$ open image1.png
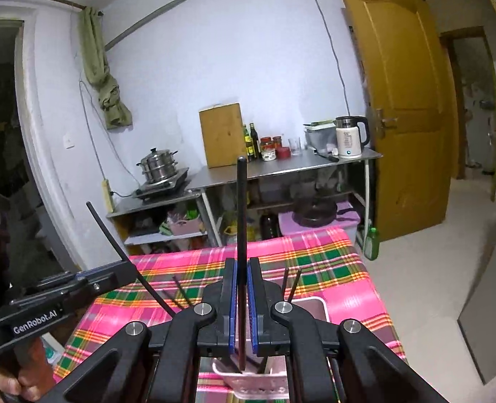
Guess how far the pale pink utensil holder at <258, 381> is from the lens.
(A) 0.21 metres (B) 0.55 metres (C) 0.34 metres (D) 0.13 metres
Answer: A
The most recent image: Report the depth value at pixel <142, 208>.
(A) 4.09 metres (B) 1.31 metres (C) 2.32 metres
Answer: B
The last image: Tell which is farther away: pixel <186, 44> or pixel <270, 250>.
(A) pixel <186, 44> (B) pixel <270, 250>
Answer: A
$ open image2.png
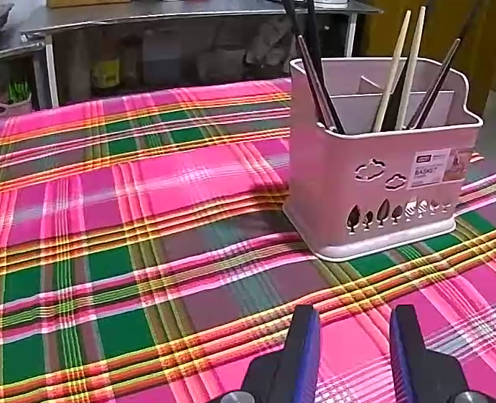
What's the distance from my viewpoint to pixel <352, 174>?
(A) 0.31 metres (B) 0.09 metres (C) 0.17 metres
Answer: A
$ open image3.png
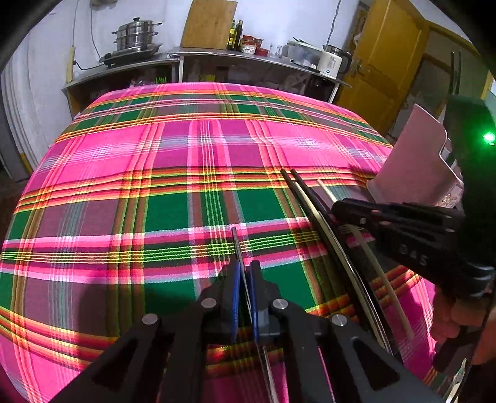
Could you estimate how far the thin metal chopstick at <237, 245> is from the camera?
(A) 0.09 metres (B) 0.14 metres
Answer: B
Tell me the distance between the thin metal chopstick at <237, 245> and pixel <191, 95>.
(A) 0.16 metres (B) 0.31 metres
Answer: B
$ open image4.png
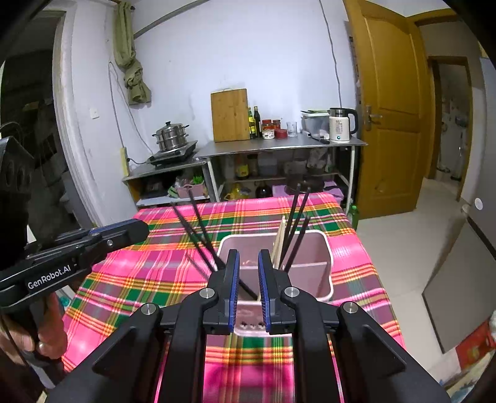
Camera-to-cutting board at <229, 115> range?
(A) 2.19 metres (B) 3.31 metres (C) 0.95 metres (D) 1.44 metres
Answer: D
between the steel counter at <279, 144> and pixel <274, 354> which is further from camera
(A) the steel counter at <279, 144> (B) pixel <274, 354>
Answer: A
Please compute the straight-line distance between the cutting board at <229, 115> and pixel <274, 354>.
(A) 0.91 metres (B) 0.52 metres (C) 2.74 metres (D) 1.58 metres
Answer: D
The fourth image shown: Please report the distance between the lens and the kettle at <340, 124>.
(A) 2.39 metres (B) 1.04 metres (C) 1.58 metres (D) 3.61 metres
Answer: B
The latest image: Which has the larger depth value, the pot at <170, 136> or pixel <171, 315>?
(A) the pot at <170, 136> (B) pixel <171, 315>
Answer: A
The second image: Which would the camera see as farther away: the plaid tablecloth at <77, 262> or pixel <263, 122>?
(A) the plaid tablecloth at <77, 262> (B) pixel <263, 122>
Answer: B
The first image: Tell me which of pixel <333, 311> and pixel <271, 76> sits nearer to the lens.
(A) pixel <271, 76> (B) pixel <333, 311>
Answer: B
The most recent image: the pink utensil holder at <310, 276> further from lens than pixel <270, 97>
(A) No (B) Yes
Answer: A
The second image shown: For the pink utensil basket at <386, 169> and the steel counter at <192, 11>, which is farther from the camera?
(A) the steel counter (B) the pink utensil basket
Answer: A
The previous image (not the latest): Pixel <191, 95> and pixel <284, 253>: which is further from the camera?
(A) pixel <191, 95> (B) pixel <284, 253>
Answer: A
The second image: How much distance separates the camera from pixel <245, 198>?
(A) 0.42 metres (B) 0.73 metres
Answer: A
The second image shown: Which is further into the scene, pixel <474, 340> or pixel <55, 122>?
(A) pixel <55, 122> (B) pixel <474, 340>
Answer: A
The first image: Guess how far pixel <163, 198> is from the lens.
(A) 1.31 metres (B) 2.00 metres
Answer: A
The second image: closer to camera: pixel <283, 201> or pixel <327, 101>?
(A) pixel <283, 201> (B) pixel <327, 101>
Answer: B
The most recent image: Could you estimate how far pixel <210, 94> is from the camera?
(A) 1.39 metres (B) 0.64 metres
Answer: A
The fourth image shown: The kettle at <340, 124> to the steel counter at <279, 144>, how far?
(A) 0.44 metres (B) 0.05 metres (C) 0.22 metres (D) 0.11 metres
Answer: A
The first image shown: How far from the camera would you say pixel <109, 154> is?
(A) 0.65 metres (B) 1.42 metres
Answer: B
